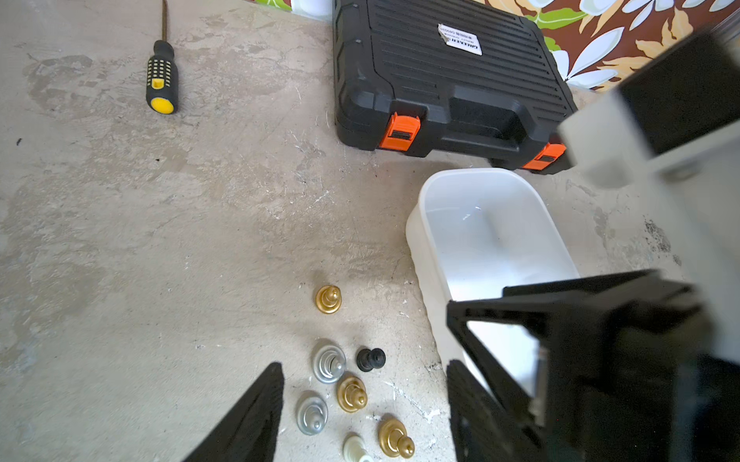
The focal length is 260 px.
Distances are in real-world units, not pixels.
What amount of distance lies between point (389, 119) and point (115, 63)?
1.021 feet

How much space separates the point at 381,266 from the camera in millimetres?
290

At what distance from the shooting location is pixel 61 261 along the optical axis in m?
0.212

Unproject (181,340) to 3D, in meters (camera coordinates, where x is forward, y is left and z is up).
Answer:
(0.216, 0.155, -0.084)

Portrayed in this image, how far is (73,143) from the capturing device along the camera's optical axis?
0.247m

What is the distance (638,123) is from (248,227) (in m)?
0.278

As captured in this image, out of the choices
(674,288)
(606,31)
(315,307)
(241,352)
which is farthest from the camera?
(606,31)

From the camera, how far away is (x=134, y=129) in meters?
0.269

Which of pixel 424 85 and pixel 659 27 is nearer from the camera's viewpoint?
pixel 424 85

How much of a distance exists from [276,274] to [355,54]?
240mm

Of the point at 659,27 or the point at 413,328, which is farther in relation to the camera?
the point at 659,27

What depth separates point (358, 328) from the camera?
10.23 inches

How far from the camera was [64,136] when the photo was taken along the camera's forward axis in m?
0.247

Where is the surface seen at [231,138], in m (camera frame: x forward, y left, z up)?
(0.296, 0.157, 0.098)

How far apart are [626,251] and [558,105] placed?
0.246m

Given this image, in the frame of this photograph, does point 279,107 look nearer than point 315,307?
No

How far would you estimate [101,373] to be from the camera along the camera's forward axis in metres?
0.195

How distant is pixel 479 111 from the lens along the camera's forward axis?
34.8 centimetres

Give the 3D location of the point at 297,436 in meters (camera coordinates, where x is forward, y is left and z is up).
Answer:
(0.215, 0.059, -0.156)

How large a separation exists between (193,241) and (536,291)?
0.923ft

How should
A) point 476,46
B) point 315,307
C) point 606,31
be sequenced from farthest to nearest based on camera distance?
point 606,31
point 476,46
point 315,307

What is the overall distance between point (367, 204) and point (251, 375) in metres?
0.196

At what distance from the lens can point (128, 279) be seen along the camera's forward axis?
22.0cm
